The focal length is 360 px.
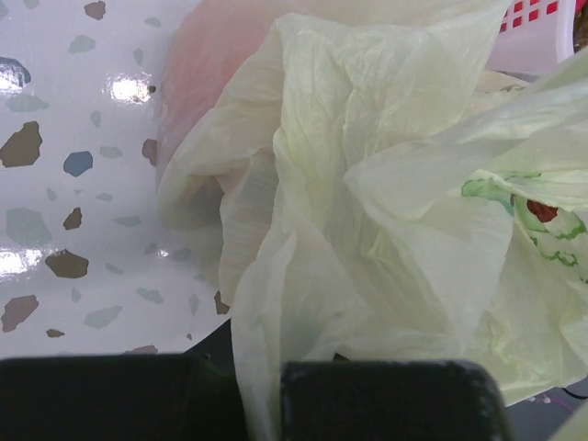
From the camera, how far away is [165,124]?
214mm

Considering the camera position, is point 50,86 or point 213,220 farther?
point 213,220

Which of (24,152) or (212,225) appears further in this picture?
(212,225)

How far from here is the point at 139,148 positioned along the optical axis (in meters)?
0.21

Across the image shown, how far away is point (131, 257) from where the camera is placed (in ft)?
0.71

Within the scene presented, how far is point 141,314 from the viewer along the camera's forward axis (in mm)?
225

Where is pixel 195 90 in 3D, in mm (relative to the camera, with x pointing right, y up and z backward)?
(-62, 79, -211)

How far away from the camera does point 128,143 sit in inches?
8.12

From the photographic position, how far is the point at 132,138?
0.21 m

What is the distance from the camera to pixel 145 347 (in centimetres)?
23.0

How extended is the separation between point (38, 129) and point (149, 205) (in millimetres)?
67

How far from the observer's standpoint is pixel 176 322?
237 millimetres

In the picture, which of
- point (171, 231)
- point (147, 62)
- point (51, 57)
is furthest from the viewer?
point (171, 231)

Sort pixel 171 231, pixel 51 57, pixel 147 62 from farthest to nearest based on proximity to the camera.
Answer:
1. pixel 171 231
2. pixel 147 62
3. pixel 51 57

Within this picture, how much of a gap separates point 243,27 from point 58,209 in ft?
0.49

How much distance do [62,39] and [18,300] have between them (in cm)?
14.0

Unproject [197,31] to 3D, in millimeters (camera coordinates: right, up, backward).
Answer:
(-61, 114, -212)

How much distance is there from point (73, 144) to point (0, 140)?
0.03m

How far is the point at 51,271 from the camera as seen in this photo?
197mm

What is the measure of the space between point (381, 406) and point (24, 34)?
231 millimetres

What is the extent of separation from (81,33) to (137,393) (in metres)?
0.21

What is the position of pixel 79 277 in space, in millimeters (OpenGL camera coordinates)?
(-127, -31, -205)

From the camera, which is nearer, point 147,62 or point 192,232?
point 147,62
